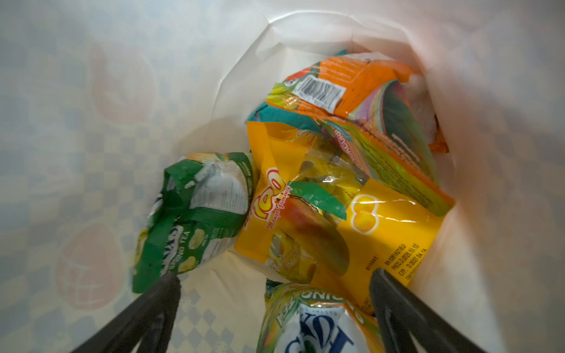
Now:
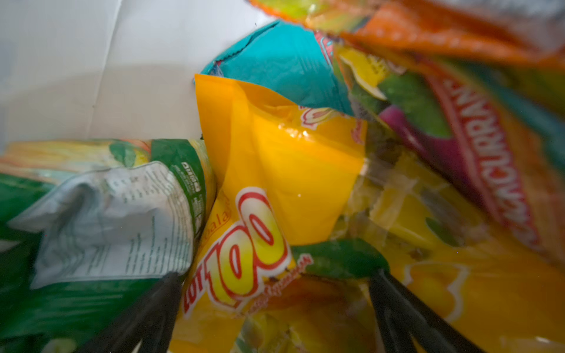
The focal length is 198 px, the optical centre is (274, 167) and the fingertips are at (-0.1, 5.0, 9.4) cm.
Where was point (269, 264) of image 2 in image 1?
[276, 194]
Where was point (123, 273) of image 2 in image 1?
[220, 207]
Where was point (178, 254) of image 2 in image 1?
[241, 204]
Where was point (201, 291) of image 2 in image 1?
[251, 215]
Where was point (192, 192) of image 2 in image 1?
[247, 175]
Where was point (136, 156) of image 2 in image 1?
[225, 158]
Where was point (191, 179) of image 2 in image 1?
[246, 169]
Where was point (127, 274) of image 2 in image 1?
[221, 208]
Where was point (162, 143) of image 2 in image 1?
[233, 154]
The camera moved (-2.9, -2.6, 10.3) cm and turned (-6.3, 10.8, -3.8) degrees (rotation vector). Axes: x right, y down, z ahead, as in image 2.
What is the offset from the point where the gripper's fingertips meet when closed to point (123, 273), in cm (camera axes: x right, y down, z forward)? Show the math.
Same point in image 1: (220, 207)
Lens distortion: small
With the camera's turn undone = (220, 207) rotated by (6.3, -10.8, 3.8) degrees = (176, 182)
Shift in y = 182 − 273 = -91 px
Pixels from centre = 182 − 167 = 15 px
Depth = (focal length × move down − pixels from centre × move ahead) ÷ shift = (198 × (-2.6) − 15 × 10.3) ÷ (-91) = (-514.8 − 154.5) ÷ (-91) = -669.3 ÷ (-91) = 7.4 cm
Right of the camera ≈ -5.6 cm
Down from the camera ≈ 3.7 cm
Offset = (right, down, depth) − fingertips = (-5.6, 3.7, 7.4) − (-0.1, 5.0, 9.4) = (-5.5, -1.3, -2.0) cm
If I closed now, would that point be between the fingertips? no
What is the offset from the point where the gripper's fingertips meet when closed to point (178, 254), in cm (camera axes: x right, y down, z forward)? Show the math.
Same point in image 1: (241, 204)
Lens distortion: small
With the camera's turn undone = (241, 204) rotated by (6.3, -10.8, 3.8) degrees = (200, 180)
Shift in y = 180 − 254 = -74 px
Pixels from centre = 180 − 167 = 13 px
Depth = (focal length × move down − pixels from centre × move ahead) ÷ shift = (198 × (-2.6) − 13 × 10.3) ÷ (-74) = (-514.8 − 133.9) ÷ (-74) = -648.7 ÷ (-74) = 8.8 cm
Right of the camera ≈ -4.2 cm
Down from the camera ≈ 3.6 cm
Offset = (right, down, depth) − fingertips = (-4.2, 3.6, 8.8) − (-0.1, 5.0, 9.4) = (-4.1, -1.4, -0.6) cm
If I closed now, would that point be between the fingertips? maybe
